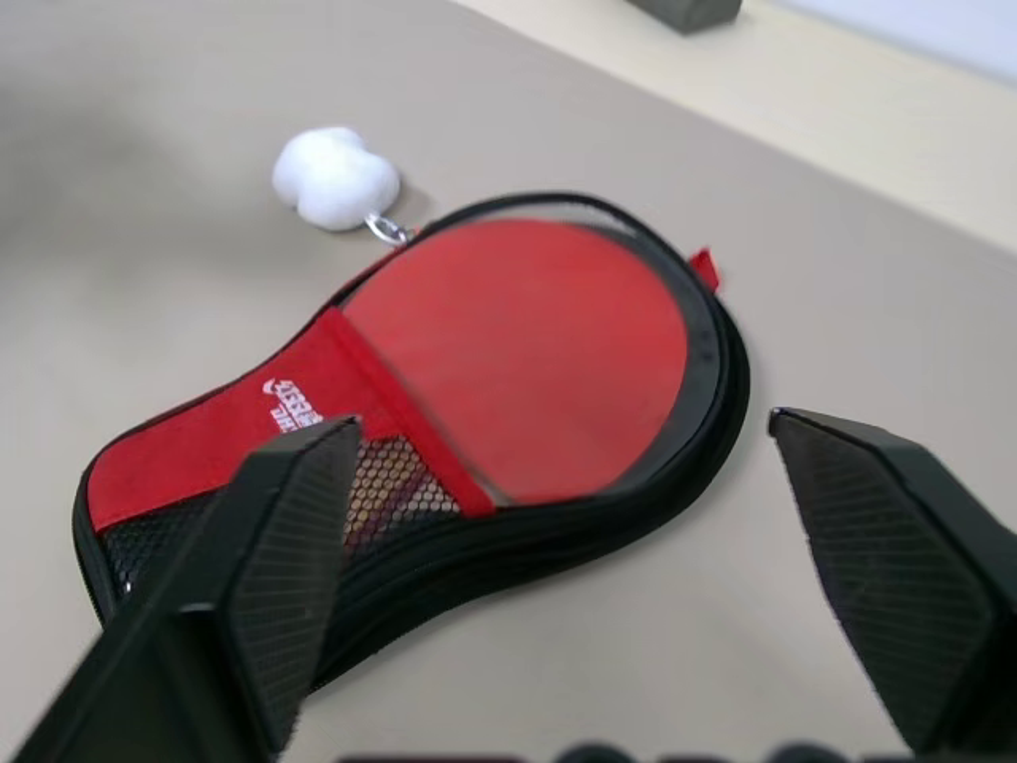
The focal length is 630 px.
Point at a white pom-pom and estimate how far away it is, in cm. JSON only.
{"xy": [326, 175], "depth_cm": 29.9}
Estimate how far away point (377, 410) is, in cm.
22.6
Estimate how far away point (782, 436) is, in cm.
10.4
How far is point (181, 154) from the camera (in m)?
0.349
